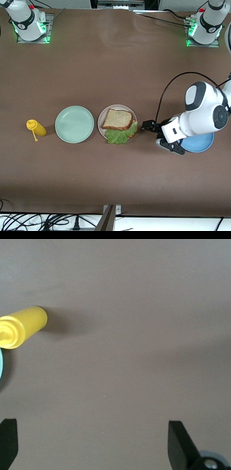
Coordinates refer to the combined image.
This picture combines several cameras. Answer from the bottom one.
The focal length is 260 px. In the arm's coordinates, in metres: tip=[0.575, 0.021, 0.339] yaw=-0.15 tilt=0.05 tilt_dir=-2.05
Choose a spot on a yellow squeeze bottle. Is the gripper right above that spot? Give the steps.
Yellow squeeze bottle: at (21, 327)
Going straight down, the gripper lands at: (107, 335)
Error right in the image ≈ -0.119 m
Error up in the image ≈ 0.036 m
Image right, in the arm's axes = (cos(yaw), sin(yaw)) = (cos(-0.15), sin(-0.15)) = (0.989, -0.149)
Image up, in the arm's axes = (-sin(yaw), cos(yaw)) = (0.149, 0.989)
Move = error right × image right + error up × image up = -0.119 × (0.989, -0.149) + 0.036 × (0.149, 0.989) = (-0.112, 0.053) m
Goal = tip + move = (0.575, 0.021) + (-0.112, 0.053) = (0.463, 0.074) m
Length of the move = √((-0.112)² + 0.053²) = 0.124 m
Lined up (within 0.02 m)? 0.124 ≥ 0.02, so no
